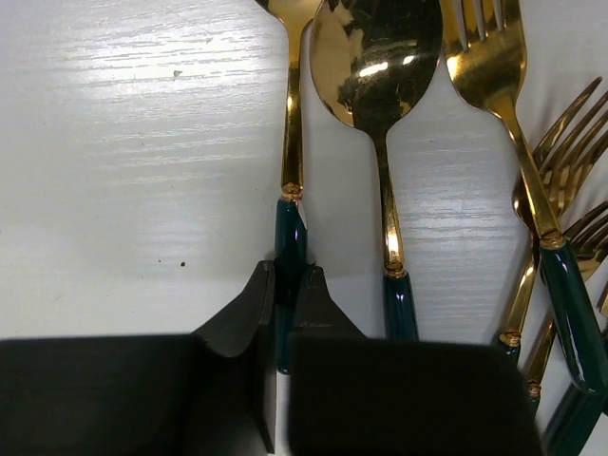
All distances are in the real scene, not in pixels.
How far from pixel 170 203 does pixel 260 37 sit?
0.216 feet

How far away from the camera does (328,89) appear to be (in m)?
0.12

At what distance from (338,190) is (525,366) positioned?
0.12m

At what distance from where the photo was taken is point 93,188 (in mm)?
136

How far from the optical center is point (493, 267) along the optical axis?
0.491ft

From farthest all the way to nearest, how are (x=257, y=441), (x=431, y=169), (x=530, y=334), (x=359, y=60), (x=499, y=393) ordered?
(x=530, y=334) > (x=431, y=169) > (x=359, y=60) > (x=257, y=441) > (x=499, y=393)

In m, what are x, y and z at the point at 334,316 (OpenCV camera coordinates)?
(0.008, 0.021, 0.091)

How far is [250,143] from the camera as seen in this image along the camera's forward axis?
0.13 m

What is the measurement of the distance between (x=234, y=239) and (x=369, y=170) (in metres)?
0.06

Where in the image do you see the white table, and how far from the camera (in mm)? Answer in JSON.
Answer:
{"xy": [114, 142], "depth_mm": 128}

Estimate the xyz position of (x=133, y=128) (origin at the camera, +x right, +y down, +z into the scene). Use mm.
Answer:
(-58, -35, 126)

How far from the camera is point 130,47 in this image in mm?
115

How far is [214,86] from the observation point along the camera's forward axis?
120mm

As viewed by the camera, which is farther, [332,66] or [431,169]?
[431,169]

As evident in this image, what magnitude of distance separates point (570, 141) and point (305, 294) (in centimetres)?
10.4

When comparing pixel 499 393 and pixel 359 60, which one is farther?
pixel 359 60

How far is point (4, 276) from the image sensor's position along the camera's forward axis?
153 mm

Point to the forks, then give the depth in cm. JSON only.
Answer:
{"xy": [484, 57], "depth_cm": 11.3}

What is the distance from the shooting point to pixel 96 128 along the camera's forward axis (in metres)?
0.13
